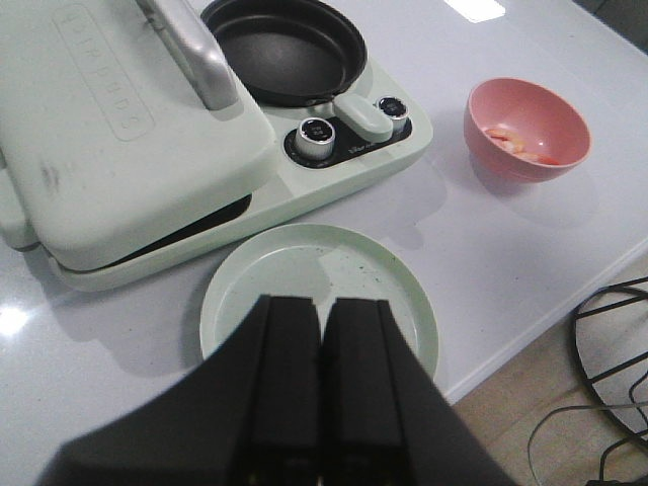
For my lab report, what is the width of the pink bowl? No need to be exact. Write numbers in words. -> Thirteen centimetres
Which is the closer of the two, the pink bowl or the green plate? -> The green plate
